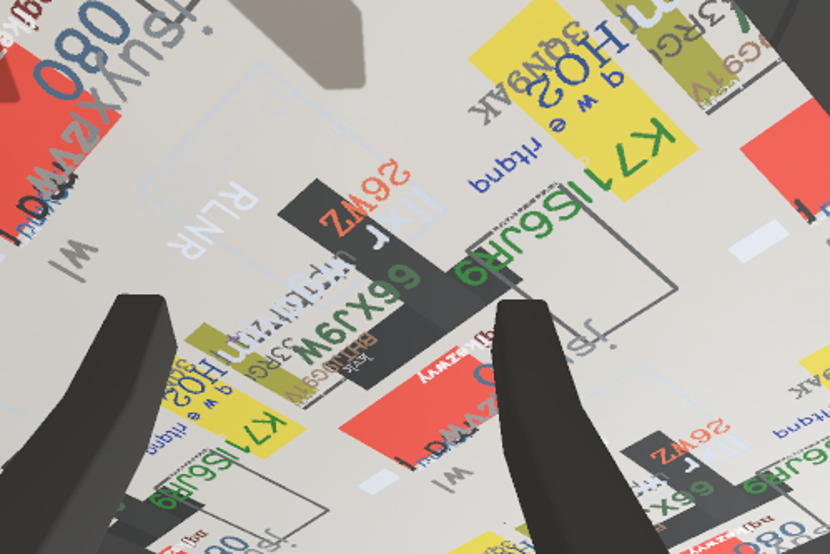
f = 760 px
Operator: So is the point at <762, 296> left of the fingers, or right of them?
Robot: right
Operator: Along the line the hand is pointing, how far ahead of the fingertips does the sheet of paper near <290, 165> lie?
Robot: Roughly 3.2 centimeters.
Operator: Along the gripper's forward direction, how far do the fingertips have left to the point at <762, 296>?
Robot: 3.3 centimeters in the pointing direction.
